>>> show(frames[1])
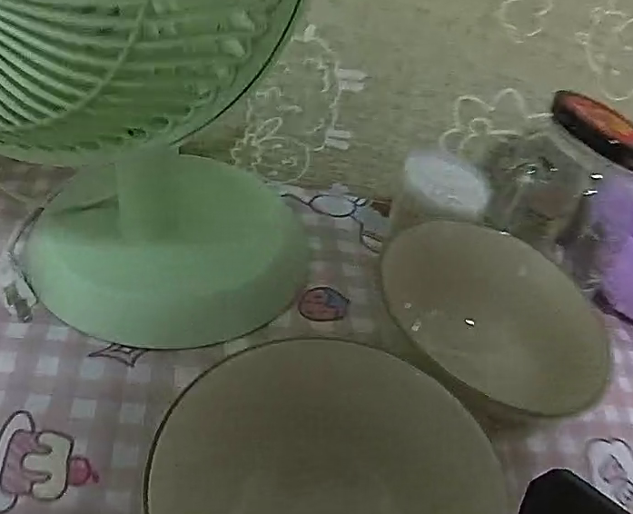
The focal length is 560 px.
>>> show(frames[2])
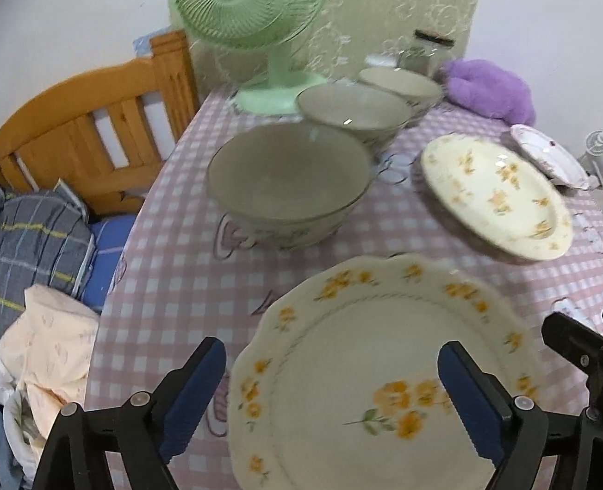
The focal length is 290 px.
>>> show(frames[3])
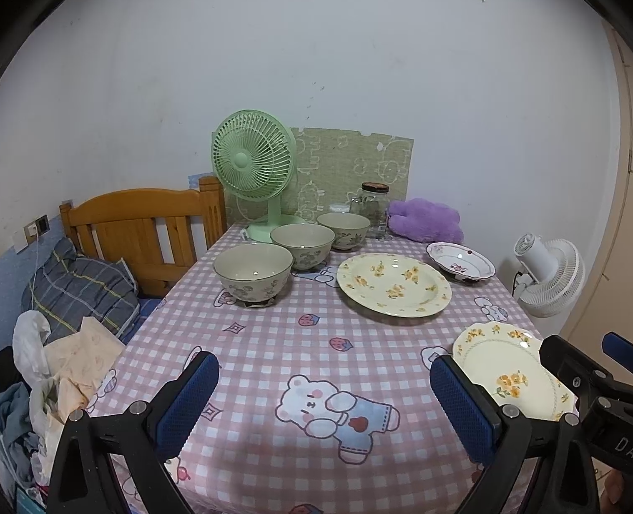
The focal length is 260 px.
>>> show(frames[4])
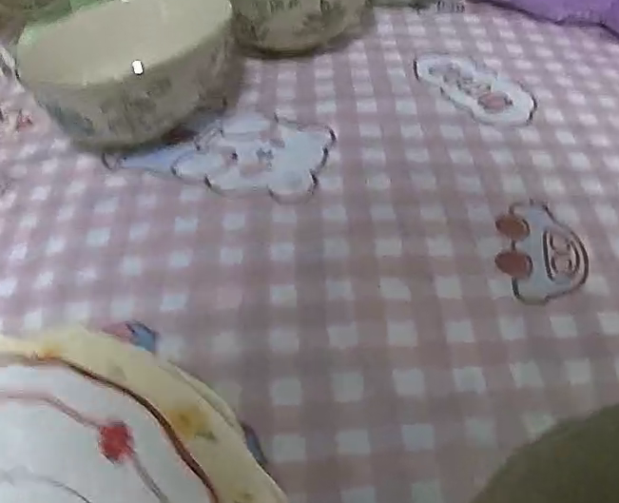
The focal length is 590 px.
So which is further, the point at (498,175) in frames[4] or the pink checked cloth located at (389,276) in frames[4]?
the point at (498,175) in frames[4]
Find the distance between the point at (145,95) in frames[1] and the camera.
approx. 16.6 cm
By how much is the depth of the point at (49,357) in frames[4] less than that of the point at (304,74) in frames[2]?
27.2 cm
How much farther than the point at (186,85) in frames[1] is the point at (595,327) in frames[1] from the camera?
approx. 9.7 cm
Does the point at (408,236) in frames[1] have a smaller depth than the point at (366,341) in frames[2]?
no
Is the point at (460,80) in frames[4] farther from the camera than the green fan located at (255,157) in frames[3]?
no
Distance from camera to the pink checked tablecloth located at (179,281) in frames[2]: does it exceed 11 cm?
yes
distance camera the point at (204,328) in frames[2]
approx. 20.5 cm
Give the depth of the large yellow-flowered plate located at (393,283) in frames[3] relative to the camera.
approx. 46.6 cm
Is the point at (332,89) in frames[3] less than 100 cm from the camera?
yes
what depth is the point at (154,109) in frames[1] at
approx. 17.6 cm
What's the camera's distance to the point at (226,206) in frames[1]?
approx. 34.8 cm
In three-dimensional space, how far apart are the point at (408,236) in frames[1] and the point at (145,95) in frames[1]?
approx. 15.6 cm
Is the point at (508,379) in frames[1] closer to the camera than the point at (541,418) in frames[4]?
no
